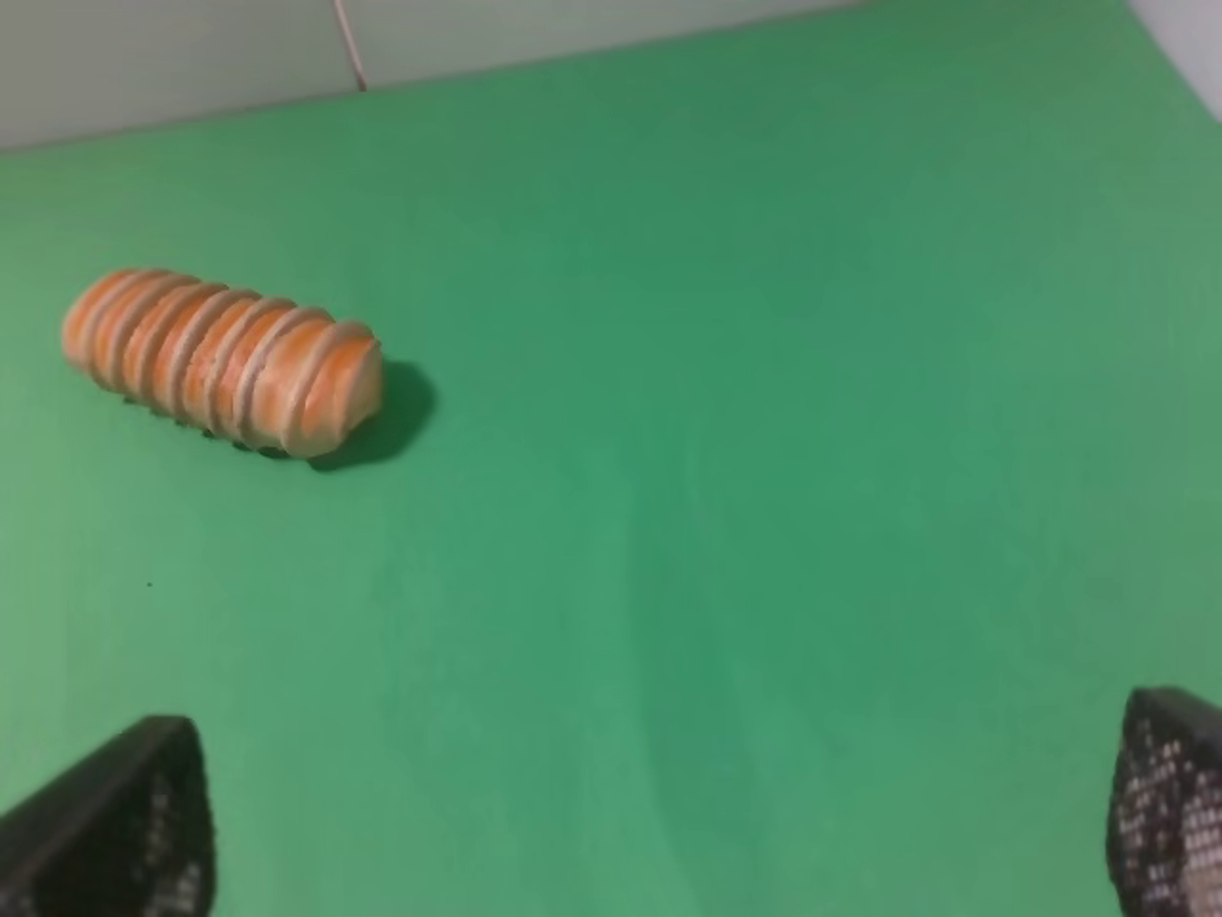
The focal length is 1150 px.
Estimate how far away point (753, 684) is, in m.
0.380
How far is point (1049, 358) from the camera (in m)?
0.458
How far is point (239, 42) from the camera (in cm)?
59.6
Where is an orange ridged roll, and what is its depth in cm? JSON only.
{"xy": [260, 371], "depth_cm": 44.3}
